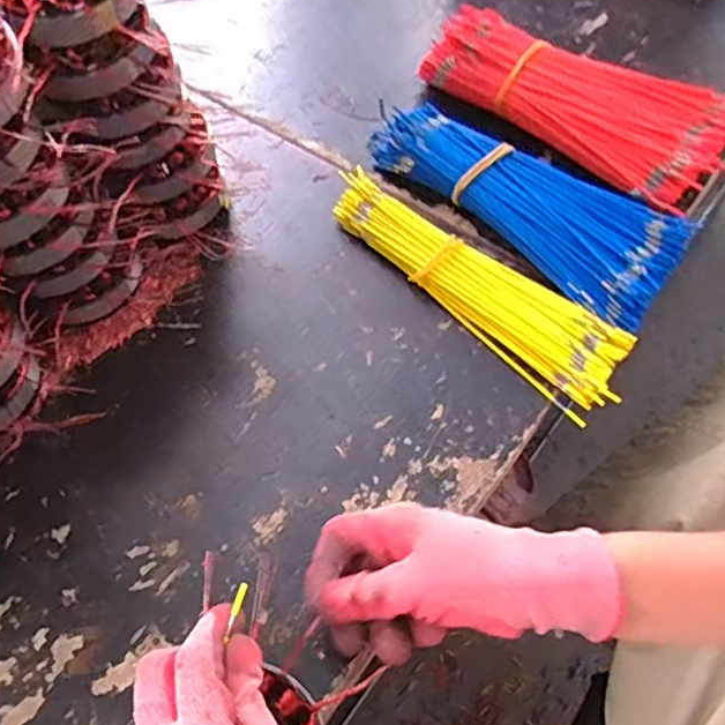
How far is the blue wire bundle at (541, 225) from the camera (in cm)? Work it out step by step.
Opposite edges: (374, 131), (669, 278)
Physical size: about 25.0 cm
Apparent size = sqrt((669 - 374)^2 + (278 - 131)^2) = 330 px
Focal length: about 690 px
Depth = focal length * physical size / apparent size = 690 * 25.0 / 330 = 52.3 cm
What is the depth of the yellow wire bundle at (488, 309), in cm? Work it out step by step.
Opposite edges: (336, 220), (619, 396)
Physical size: about 23.9 cm
Apparent size = sqrt((619 - 336)^2 + (396 - 220)^2) = 333 px
Depth = focal length * physical size / apparent size = 690 * 23.9 / 333 = 49.5 cm
